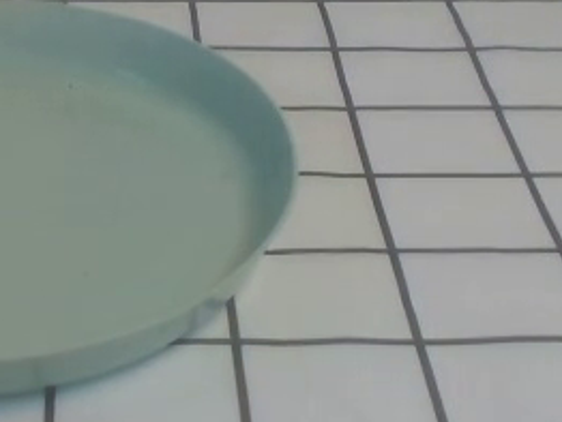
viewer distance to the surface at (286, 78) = 19 in
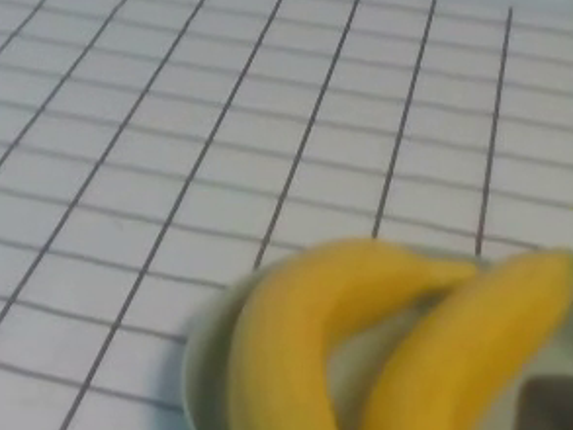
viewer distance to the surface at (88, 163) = 24 in
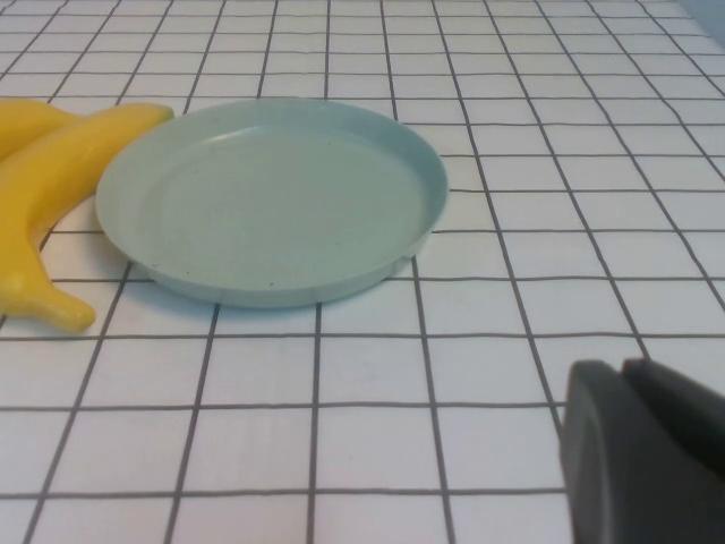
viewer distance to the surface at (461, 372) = 12 in
